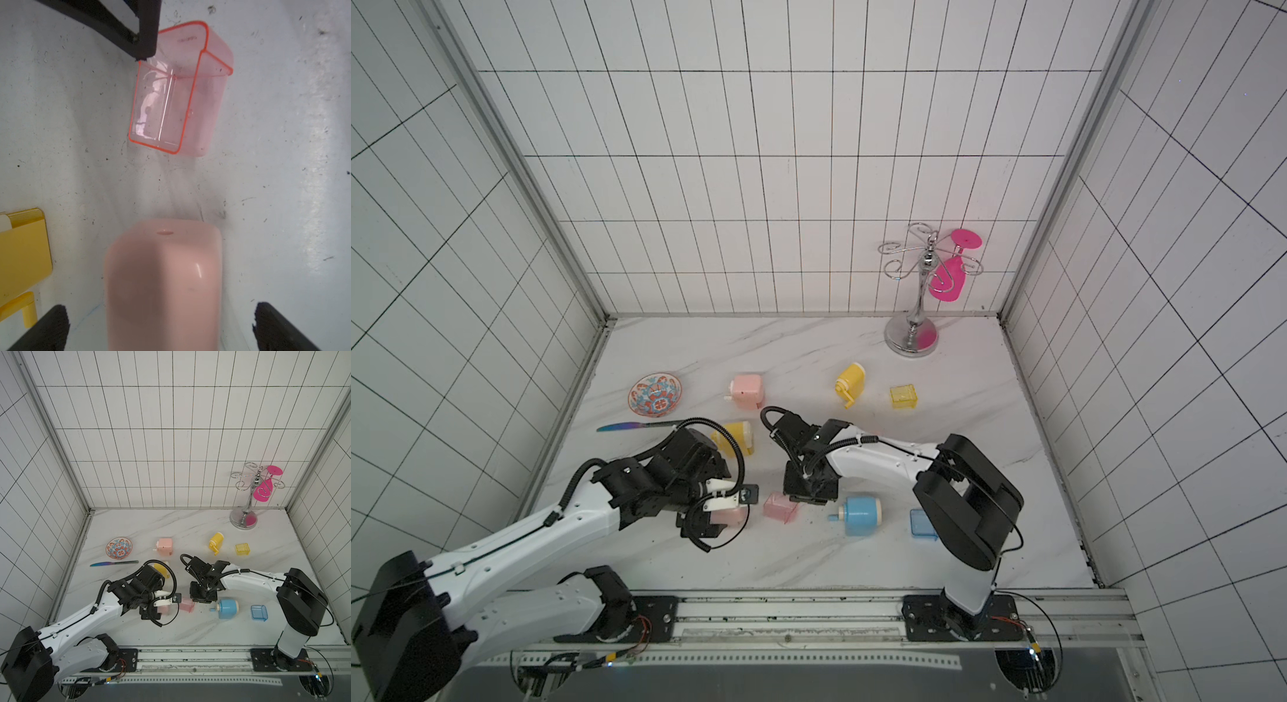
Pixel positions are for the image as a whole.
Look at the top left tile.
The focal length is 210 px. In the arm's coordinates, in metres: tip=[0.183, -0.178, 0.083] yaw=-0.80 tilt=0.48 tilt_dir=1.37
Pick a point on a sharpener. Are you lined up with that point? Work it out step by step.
Sharpener: pixel (162, 280)
Going straight down, the gripper lands at: (149, 311)
Offset right in the image ≈ 0.007 m
Offset up in the image ≈ 0.017 m
Image right, in the arm's axes = (cos(yaw), sin(yaw)) = (cos(-0.80), sin(-0.80)) = (0.697, -0.717)
Image up, in the arm's axes = (-sin(yaw), cos(yaw)) = (0.717, 0.697)
Move = offset right × image right + offset up × image up = 0.007 × (0.697, -0.717) + 0.017 × (0.717, 0.697) = (0.017, 0.007) m
Goal = tip + move = (0.183, -0.178) + (0.017, 0.007) = (0.200, -0.171) m
Length of the move = √(0.017² + 0.007²) = 0.018 m
Lined up (within 0.02 m)? 0.018 < 0.02, so yes
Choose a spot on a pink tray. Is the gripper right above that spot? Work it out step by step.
Pink tray: pixel (170, 108)
Going straight down, the gripper lands at: (149, 311)
Offset right in the image ≈ -0.004 m
Offset up in the image ≈ 0.102 m
Image right, in the arm's axes = (cos(yaw), sin(yaw)) = (cos(-0.80), sin(-0.80)) = (0.697, -0.717)
Image up, in the arm's axes = (-sin(yaw), cos(yaw)) = (0.717, 0.697)
Move = offset right × image right + offset up × image up = -0.004 × (0.697, -0.717) + 0.102 × (0.717, 0.697) = (0.070, 0.074) m
Goal = tip + move = (0.183, -0.178) + (0.070, 0.074) = (0.253, -0.104) m
Length of the move = √(0.070² + 0.074²) = 0.102 m
Lined up (within 0.02 m)? 0.102 ≥ 0.02, so no
